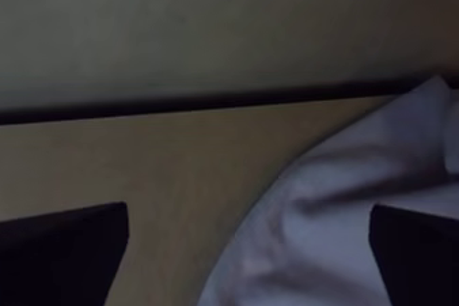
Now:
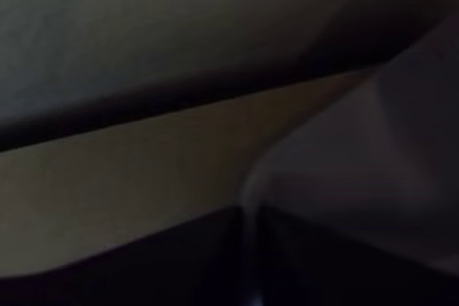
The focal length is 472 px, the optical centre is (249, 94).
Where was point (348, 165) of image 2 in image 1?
[352, 153]
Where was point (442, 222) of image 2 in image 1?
[395, 188]
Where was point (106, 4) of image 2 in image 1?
[247, 58]
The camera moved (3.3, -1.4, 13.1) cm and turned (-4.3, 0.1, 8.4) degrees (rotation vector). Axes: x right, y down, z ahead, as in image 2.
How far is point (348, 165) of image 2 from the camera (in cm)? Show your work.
In image 1: (352, 153)
Lens distortion: small
Without the rotation = (352, 153) rotated by (4.3, -0.1, -8.4) degrees = (355, 102)
Disparity in y = 102 − 165 = -63 px
Pixels from centre = 102 − 94 = 8 px
Depth = (focal length × move down − pixels from centre × move ahead) / disparity = (472 × (-1.4) − 8 × 13.1) / (-63) = (-660.8 − 104.8) / (-63) = -765.6 / (-63) = 12.2 cm
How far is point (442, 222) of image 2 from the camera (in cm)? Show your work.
In image 1: (395, 188)
Lens distortion: too large to triangulate
Estimated depth ≈ 11.8 cm
